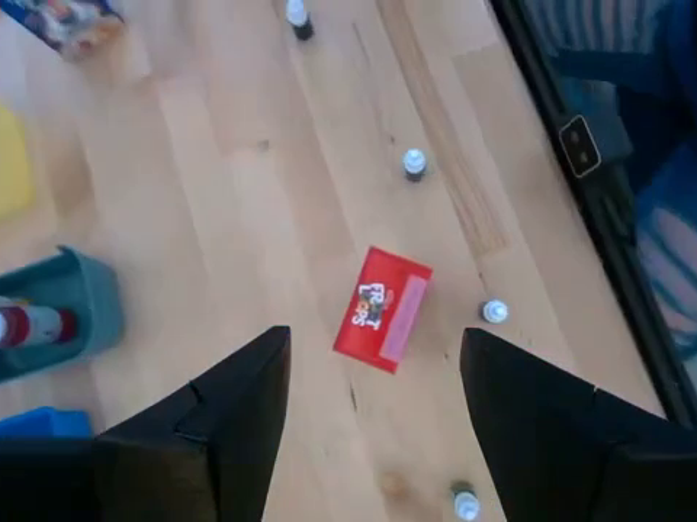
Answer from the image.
To come in line with the gripper, the red squeeze bottle has to travel across the image to the right.
The teal tray at (70, 282) is out of line with the gripper, and to fix that it must be moved in the image to the right.
